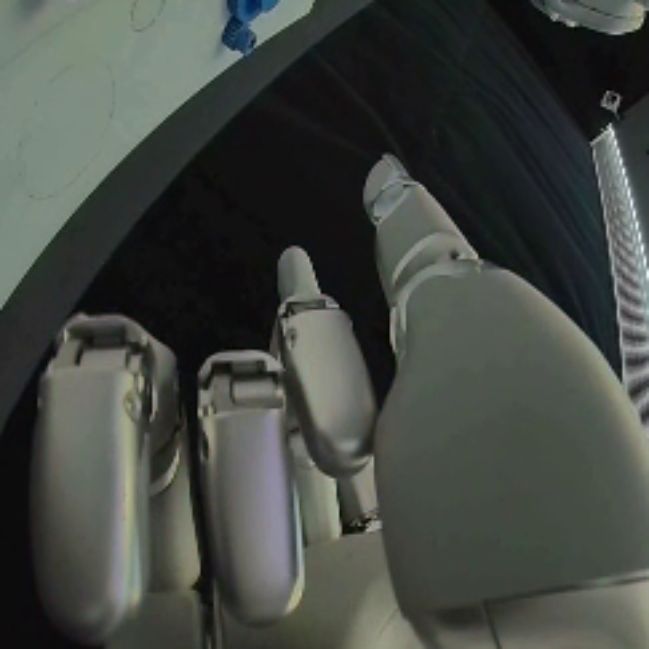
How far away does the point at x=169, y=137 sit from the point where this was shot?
approximately 27.9 centimeters
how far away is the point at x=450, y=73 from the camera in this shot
approximately 133.4 centimeters
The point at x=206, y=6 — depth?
approximately 19.6 centimeters
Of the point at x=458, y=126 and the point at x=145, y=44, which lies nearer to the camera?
the point at x=145, y=44
